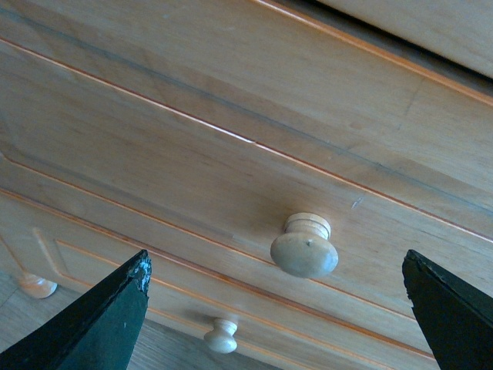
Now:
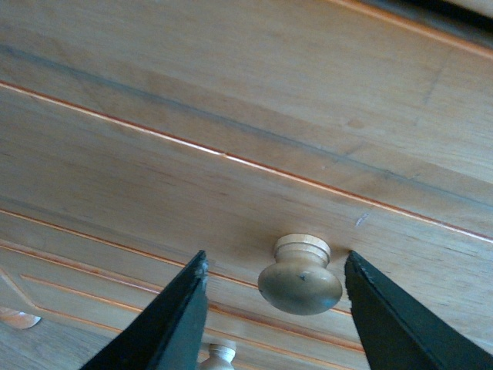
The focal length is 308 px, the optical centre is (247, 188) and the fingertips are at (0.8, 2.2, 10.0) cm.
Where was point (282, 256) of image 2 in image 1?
[292, 229]
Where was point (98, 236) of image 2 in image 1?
[135, 207]
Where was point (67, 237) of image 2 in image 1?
[108, 206]
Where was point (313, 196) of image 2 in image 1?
[320, 180]
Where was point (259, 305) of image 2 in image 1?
[264, 280]
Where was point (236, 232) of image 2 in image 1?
[255, 209]
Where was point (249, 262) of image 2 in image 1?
[261, 237]
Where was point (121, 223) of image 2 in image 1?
[158, 196]
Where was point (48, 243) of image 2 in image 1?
[90, 212]
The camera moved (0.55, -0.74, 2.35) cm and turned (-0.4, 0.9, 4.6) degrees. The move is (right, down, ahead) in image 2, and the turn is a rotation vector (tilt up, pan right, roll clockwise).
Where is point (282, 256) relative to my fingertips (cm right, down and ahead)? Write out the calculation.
In image 1: (292, 229)
Lens distortion: small
Corrected for the turn = (292, 229) rotated by (0.4, -0.9, -4.6) degrees = (290, 223)
Disparity in y = 223 - 256 = -33 px
Pixels from centre = 223 - 188 = 35 px
Depth = (focal length · move down - pixels from centre · move ahead) / disparity = (308 · (-0.74) - 35 · 2.35) / (-33) = (-227.92 - 82.25) / (-33) = -310.17 / (-33) = 9.4 cm
Right of the camera = (x - centre x) · depth / focal length = (282 - 247) · 9.4 / 308 = 1.1 cm
Down from the camera = (y - centre y) · depth / focal length = (256 - 188) · 9.4 / 308 = 2.1 cm
Offset = (right, down, depth) - fingertips = (1.1, 2.1, 9.4) - (0.8, 2.2, 10.0) = (0.3, -0.1, -0.6) cm
Would closing now pinch that exact spot? yes
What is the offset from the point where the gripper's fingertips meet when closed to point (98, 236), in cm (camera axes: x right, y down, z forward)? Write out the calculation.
In image 1: (135, 207)
Lens distortion: small
Corrected for the turn = (135, 207) rotated by (0.4, -0.9, -4.6) degrees = (131, 214)
Disparity in x = 131 - 98 = 33 px
Pixels from centre = 131 - 247 = -116 px
Depth = (focal length · move right - pixels from centre · move ahead) / disparity = (308 · 0.55 - (-116) · 2.35) / 33 = (169.4 - (-272.6)) / 33 = 442 / 33 = 13.4 cm
Right of the camera = (x - centre x) · depth / focal length = (98 - 247) · 13.4 / 308 = -6.5 cm
Down from the camera = (y - centre y) · depth / focal length = (236 - 188) · 13.4 / 308 = 2.1 cm
Offset = (right, down, depth) - fingertips = (-6.5, 2.1, 13.4) - (0.8, 2.2, 10.0) = (-7.3, -0.1, 3.4) cm
Would closing now pinch that exact spot? no
